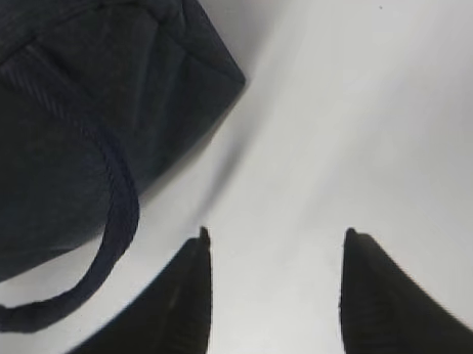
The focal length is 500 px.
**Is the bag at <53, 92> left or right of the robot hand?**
left

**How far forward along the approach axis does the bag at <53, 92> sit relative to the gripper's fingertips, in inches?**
4.4 inches

